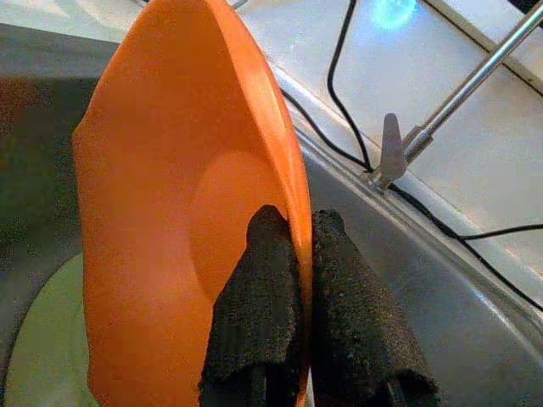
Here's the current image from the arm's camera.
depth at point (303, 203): 77 mm
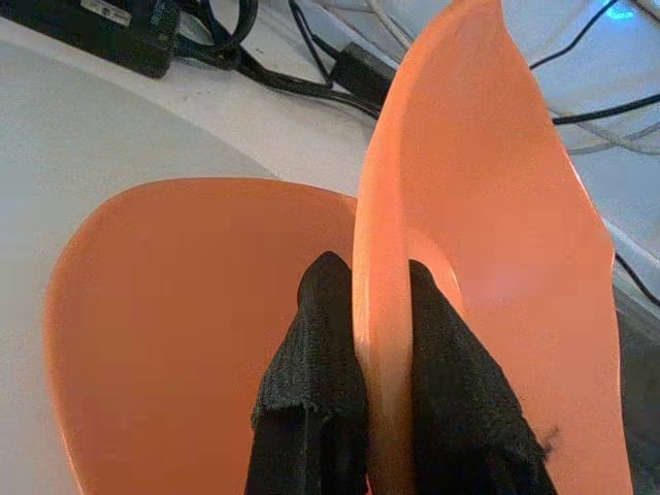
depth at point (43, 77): 210 mm
